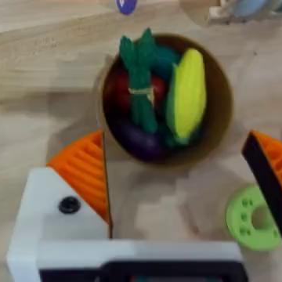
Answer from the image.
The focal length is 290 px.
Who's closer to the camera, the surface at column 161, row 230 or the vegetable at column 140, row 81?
vegetable at column 140, row 81
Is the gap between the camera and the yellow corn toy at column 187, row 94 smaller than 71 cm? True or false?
true
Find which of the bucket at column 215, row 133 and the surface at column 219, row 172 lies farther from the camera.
surface at column 219, row 172
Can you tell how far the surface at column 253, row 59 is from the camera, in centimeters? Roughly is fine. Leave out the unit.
45
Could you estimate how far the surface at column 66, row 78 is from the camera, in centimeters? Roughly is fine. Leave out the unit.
37
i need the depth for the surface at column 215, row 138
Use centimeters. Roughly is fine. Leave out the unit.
33
